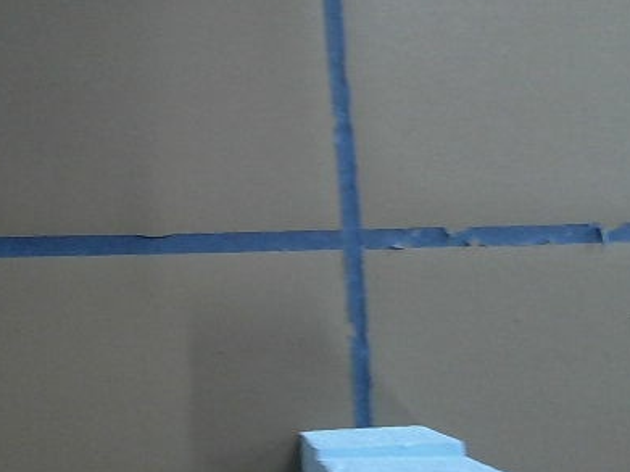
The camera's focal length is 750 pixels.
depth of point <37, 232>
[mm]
357
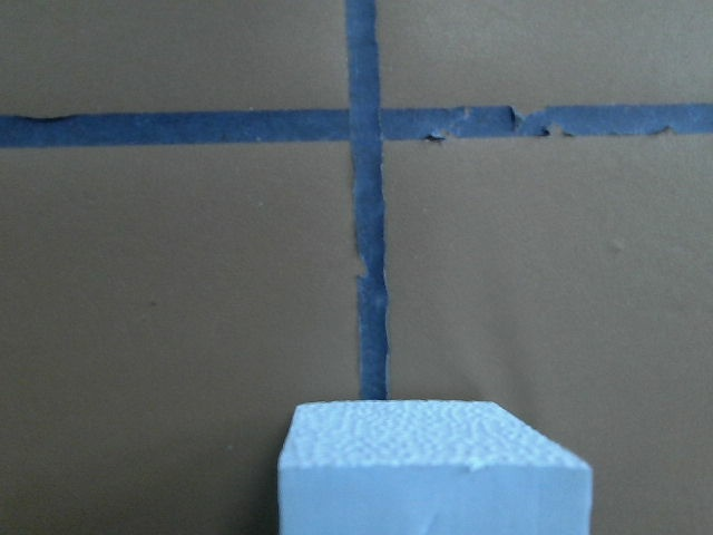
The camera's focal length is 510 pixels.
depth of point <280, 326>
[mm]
159
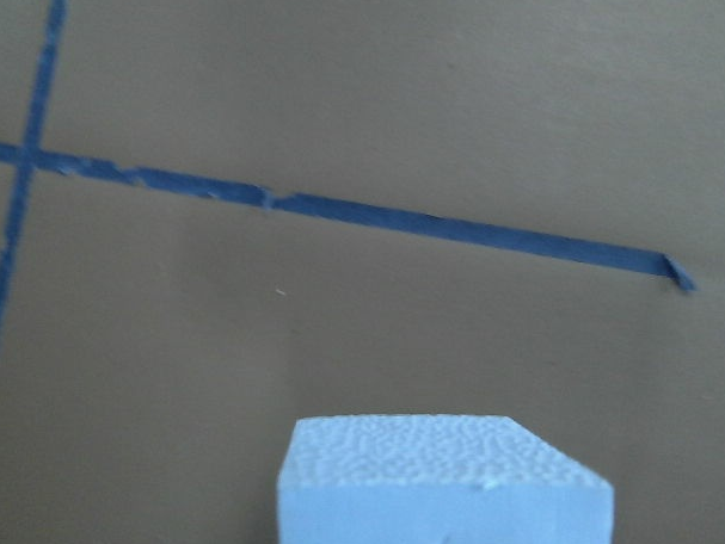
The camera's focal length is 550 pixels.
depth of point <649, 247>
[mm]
240
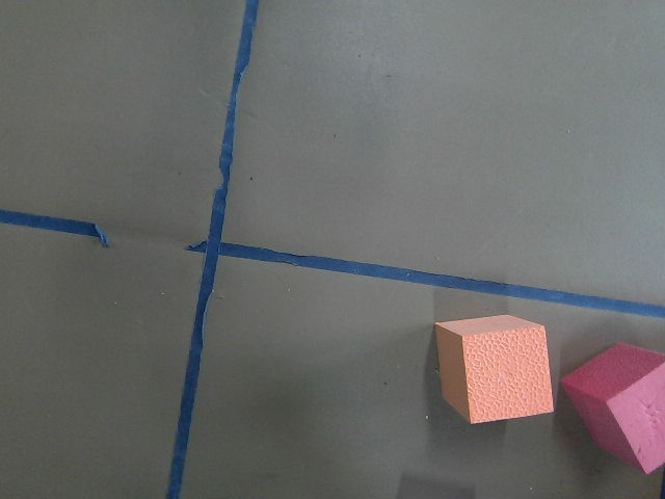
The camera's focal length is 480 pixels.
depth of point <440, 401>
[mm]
383
